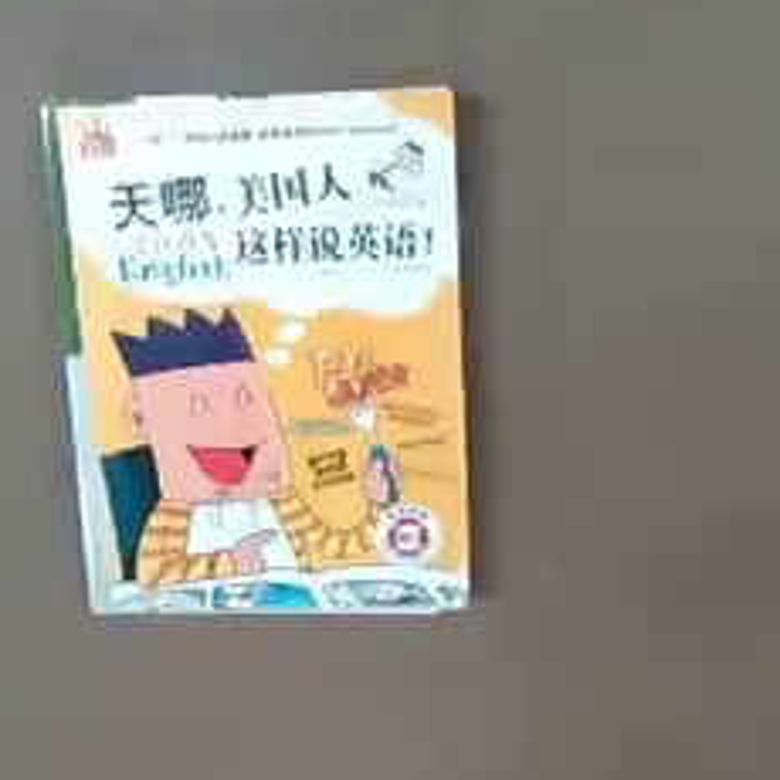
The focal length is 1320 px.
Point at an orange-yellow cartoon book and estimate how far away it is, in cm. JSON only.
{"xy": [262, 245], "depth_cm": 58.6}
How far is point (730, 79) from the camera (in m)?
0.581
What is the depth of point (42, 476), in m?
0.649
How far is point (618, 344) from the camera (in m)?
0.616
